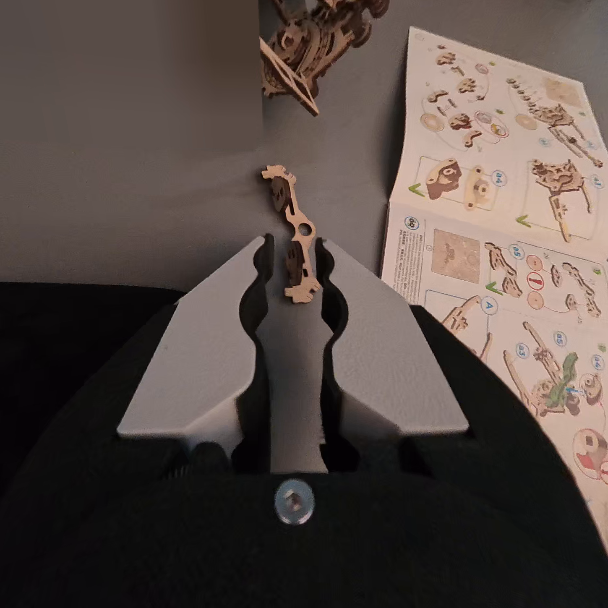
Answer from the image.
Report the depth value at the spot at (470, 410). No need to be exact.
Approximately 7 cm.
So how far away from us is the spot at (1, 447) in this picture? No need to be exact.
Looks like 12 cm.
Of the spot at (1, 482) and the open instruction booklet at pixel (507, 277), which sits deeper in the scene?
It's the open instruction booklet at pixel (507, 277).
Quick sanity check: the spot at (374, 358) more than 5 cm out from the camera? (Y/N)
Y
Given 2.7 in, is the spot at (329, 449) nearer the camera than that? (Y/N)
N
